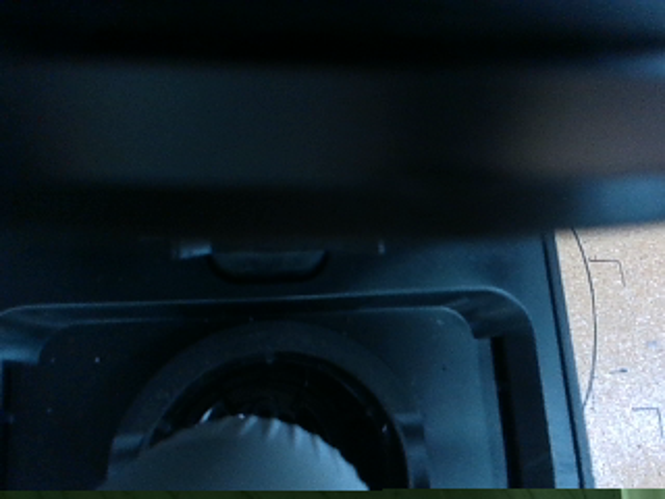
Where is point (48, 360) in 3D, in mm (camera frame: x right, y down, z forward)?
(-54, 21, 119)

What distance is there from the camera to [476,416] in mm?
129

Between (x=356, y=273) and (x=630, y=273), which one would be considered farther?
(x=630, y=273)

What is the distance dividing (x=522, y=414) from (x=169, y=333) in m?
0.071

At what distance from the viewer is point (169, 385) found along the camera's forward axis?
11.3 centimetres

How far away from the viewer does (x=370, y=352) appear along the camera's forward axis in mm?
122

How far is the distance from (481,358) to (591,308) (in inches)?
12.63

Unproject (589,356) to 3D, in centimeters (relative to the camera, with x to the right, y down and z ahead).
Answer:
(15.9, 7.0, 41.5)

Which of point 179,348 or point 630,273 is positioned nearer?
point 179,348

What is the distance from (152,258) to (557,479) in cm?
8.6

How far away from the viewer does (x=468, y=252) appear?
128 millimetres

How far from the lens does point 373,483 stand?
0.395 feet

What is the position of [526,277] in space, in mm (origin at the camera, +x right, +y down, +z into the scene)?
(37, 6, 128)

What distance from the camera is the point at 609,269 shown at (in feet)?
1.418

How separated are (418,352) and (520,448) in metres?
0.027

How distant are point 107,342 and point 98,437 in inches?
0.68

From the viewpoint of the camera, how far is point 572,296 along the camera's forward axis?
423mm

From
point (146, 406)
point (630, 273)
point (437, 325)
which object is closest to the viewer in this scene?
point (146, 406)

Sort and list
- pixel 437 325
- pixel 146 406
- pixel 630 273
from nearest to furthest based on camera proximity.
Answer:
pixel 146 406, pixel 437 325, pixel 630 273

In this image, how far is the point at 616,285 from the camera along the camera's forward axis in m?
0.430

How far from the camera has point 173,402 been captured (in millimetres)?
113

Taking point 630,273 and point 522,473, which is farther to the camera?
point 630,273

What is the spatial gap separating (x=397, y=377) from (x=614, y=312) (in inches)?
13.69
